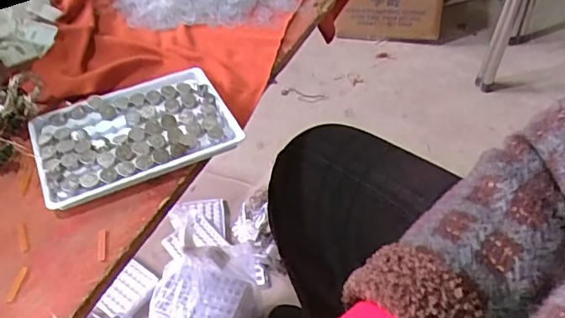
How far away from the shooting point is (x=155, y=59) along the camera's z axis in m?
0.42

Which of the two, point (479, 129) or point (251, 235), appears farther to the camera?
point (479, 129)

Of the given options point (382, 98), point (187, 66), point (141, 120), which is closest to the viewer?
point (141, 120)

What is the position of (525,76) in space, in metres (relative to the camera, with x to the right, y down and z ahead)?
(0.570, -0.192, 1.170)

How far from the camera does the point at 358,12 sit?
1301mm

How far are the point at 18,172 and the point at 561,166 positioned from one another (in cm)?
34.2

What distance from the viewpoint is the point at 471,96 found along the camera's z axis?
44.79 inches

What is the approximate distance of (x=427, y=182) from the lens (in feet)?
1.34

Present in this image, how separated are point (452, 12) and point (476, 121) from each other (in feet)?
1.54

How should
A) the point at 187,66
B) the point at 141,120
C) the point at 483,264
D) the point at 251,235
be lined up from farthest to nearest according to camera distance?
the point at 251,235
the point at 187,66
the point at 141,120
the point at 483,264

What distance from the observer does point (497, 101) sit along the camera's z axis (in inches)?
44.35

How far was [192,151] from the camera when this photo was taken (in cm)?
33.1

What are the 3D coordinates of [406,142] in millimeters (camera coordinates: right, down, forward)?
(268, -35, 1077)

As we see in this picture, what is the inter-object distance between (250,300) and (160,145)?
1.554 feet

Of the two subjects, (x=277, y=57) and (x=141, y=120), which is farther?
(x=277, y=57)

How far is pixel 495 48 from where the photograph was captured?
1166 mm

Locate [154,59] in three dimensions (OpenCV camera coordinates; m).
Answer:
(-0.108, -0.084, 0.422)

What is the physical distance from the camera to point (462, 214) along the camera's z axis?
0.30m

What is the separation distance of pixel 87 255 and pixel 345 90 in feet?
3.33

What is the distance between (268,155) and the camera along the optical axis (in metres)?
1.12

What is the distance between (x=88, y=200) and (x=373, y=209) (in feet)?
0.70

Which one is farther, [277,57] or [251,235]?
[251,235]

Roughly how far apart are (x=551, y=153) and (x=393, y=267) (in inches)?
4.68
